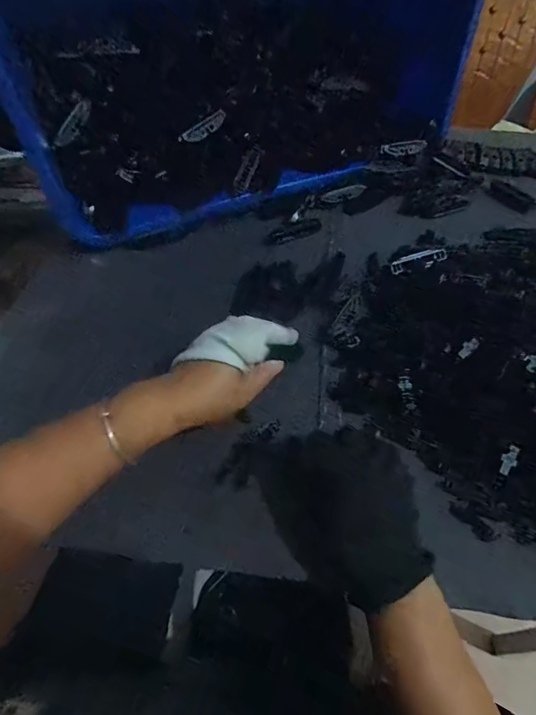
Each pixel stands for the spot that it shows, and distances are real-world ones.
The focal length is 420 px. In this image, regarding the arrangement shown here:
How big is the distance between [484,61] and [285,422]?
4.593 ft

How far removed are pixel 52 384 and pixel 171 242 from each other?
0.237 m

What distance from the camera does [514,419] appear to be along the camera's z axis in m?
0.365

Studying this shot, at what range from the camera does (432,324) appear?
442 millimetres

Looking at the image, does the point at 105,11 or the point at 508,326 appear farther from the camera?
the point at 105,11

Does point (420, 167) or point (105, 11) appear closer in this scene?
point (105, 11)

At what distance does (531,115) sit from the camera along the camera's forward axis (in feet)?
4.288

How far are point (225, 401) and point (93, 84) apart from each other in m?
0.497

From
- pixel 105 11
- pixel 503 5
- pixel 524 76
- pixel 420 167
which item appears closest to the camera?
pixel 105 11

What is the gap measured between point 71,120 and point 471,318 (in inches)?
21.98

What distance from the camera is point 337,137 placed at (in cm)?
68.7

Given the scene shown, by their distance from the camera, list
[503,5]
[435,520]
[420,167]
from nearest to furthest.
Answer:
[435,520], [420,167], [503,5]

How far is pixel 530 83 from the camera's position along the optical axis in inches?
49.89

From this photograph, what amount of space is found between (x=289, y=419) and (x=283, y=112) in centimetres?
51.4

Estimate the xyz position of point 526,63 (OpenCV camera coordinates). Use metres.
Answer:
(0.771, -0.875, 1.237)

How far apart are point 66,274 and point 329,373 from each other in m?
0.335

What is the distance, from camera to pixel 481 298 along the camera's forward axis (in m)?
0.430

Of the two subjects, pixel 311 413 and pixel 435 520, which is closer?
pixel 435 520

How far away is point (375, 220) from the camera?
604 millimetres

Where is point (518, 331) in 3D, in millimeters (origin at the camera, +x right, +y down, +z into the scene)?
(241, -25, 399)

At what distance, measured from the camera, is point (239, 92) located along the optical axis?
2.042ft

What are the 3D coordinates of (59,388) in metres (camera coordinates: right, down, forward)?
(-0.253, 0.037, 0.504)

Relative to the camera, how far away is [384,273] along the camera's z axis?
1.708 ft
